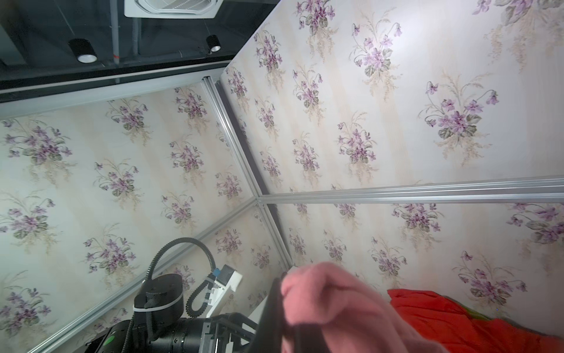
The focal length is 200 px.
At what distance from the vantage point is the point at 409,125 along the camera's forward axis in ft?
1.537

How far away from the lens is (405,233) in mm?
580

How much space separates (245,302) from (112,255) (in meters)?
0.557

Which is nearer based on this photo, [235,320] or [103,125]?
[235,320]

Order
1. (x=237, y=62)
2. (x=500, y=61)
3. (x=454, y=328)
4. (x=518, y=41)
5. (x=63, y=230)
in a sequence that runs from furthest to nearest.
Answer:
(x=237, y=62)
(x=63, y=230)
(x=454, y=328)
(x=500, y=61)
(x=518, y=41)

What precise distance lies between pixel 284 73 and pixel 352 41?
247 mm

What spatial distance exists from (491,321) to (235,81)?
41.28 inches

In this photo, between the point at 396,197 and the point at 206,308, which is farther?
the point at 396,197

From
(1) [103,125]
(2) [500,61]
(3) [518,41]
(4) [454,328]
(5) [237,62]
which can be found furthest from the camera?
(5) [237,62]

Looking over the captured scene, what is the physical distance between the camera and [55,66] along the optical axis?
7.273 feet

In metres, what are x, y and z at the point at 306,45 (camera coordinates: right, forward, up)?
(0.059, 0.573, 0.351)

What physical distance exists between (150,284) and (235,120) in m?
0.743

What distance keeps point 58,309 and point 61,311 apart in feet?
0.034

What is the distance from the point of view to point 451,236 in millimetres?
494

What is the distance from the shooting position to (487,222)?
0.434m

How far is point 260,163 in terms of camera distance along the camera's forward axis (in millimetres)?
977

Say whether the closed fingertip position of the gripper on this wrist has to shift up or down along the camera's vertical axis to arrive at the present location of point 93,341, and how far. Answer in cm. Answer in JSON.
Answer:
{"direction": "down", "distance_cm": 20.9}

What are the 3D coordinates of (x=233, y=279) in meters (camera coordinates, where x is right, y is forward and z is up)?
(-0.103, 0.387, -0.193)

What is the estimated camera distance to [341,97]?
1.844ft

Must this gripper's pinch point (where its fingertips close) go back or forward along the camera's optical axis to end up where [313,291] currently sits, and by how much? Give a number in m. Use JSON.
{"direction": "back", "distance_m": 0.024}

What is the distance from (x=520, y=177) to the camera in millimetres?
368

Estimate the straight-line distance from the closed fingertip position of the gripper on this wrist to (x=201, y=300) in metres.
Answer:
0.372

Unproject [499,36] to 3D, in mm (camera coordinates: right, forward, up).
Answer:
(350, 324, 213)

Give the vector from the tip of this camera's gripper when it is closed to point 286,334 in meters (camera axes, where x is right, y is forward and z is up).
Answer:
(0.001, -0.026, -0.001)

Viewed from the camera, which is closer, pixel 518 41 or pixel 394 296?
pixel 518 41

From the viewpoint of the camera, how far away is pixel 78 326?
577 mm

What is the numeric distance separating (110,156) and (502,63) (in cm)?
100.8
